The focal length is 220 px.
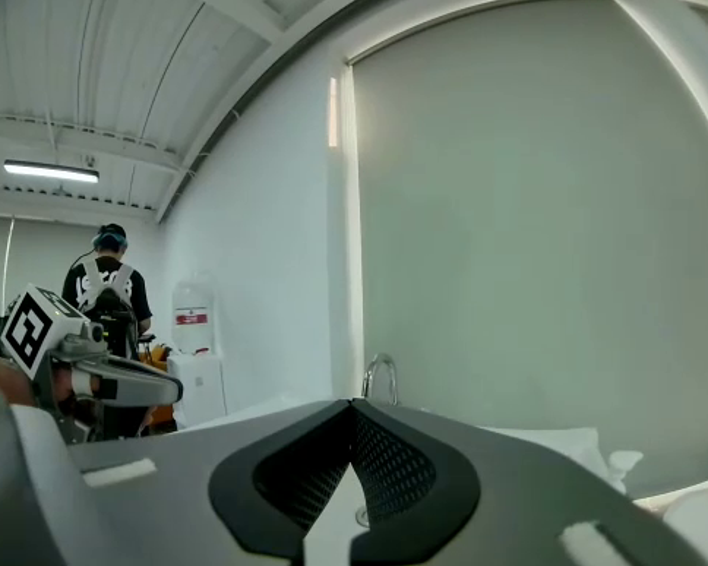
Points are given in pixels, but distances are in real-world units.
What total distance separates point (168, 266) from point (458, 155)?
3.290 metres

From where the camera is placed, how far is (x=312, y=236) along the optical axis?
81.0cm

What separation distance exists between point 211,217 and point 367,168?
1.318 meters

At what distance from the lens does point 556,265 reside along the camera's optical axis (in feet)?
1.608

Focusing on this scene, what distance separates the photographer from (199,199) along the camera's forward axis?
1781mm

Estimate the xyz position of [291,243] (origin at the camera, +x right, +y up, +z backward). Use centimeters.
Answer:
(-25.3, 16.2, -88.0)

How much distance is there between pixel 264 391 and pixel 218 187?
1.501 meters

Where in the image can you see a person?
(106, 280)

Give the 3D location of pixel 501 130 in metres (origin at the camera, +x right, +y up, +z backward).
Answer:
(0.494, 0.523, -0.586)

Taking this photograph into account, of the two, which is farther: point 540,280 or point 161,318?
point 161,318

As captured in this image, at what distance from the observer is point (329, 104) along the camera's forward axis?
83.9 centimetres

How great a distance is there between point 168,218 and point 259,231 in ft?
9.645

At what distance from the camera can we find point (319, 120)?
2.823 ft

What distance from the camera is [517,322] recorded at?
1.776 ft

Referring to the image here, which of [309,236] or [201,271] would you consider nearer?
[309,236]

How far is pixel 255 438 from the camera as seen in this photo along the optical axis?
61 millimetres

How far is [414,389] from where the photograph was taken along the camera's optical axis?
69.6 centimetres

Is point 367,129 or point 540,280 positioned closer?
point 540,280
